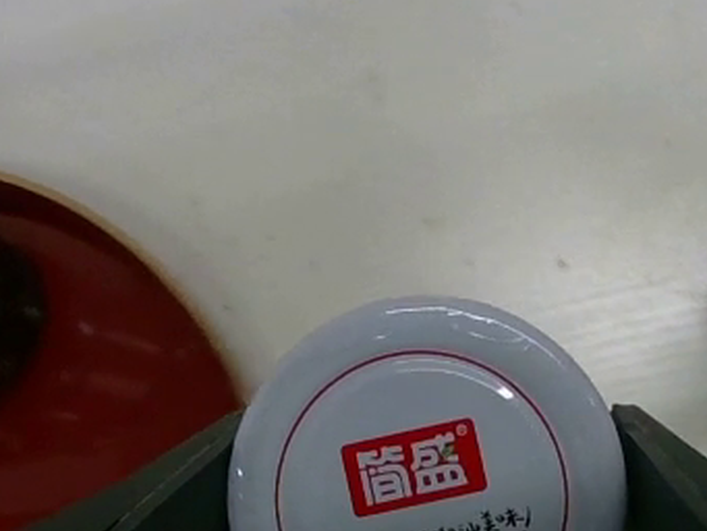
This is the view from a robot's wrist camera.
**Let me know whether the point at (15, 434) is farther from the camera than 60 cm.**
No.

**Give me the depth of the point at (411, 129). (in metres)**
0.291 m.

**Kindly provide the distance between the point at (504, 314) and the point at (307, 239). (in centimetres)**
16.8 cm.

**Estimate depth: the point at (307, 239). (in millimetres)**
291 mm.

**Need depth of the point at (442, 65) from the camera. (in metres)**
0.294 m.

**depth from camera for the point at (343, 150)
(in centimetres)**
29.6 cm.

